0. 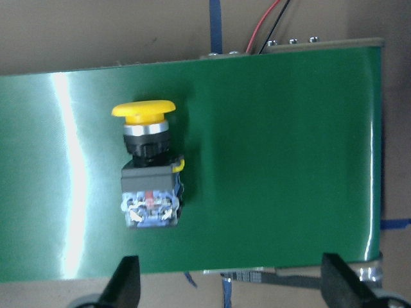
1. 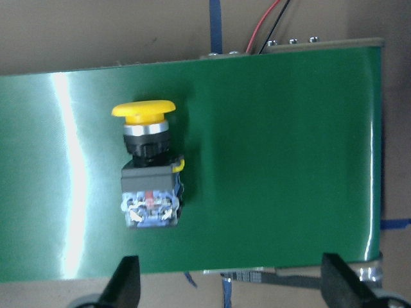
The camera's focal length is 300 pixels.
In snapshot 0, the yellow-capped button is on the left.
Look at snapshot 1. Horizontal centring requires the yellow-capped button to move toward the right.
